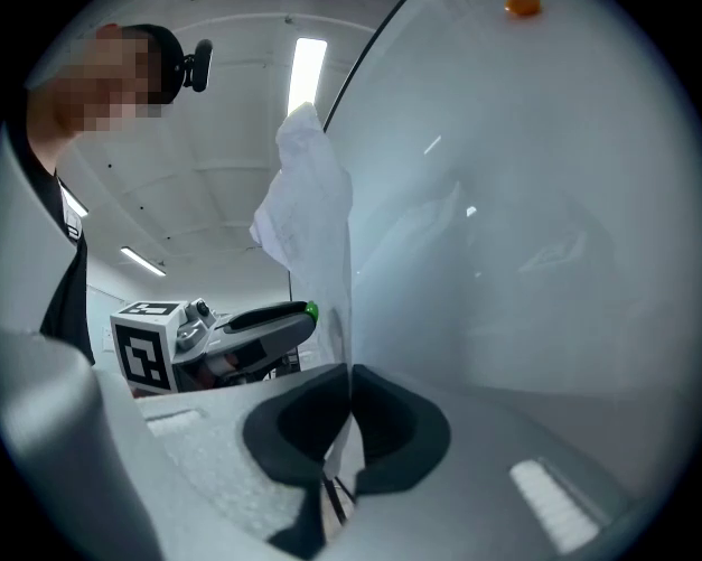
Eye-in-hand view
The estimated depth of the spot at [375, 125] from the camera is 0.166 m.
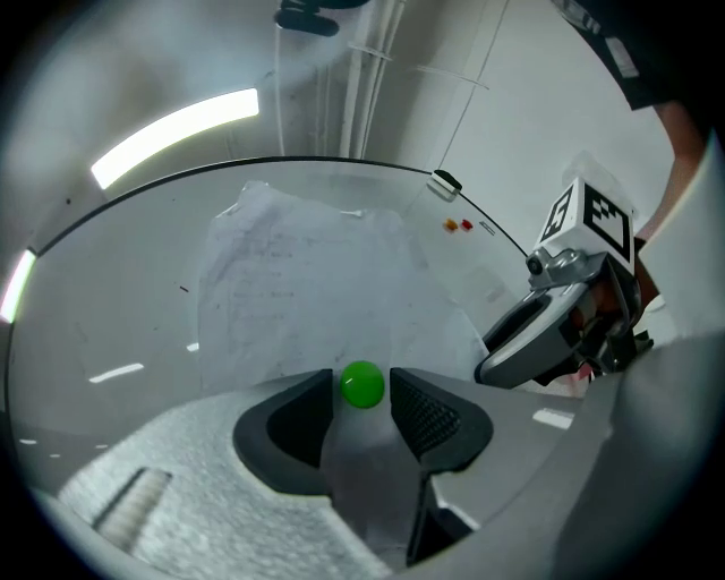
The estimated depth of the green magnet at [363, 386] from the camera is 0.106 m.
